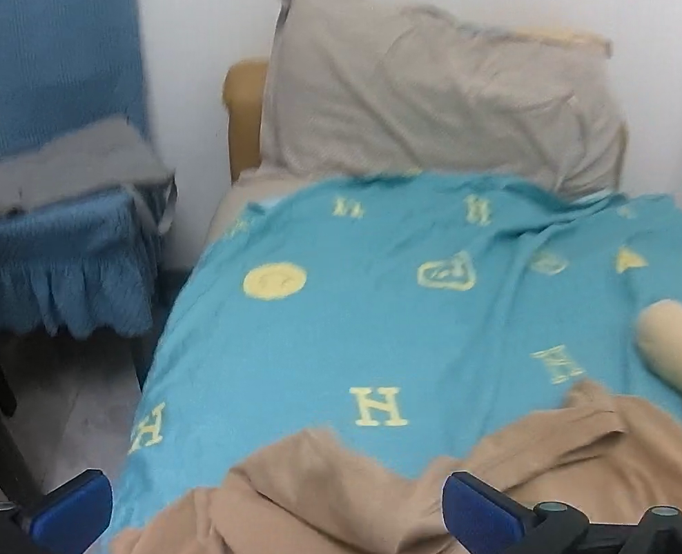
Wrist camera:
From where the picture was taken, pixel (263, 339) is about 47.9 cm away.
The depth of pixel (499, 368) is 44.9 cm.
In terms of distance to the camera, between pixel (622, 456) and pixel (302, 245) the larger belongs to pixel (302, 245).
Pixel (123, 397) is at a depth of 92.9 cm.
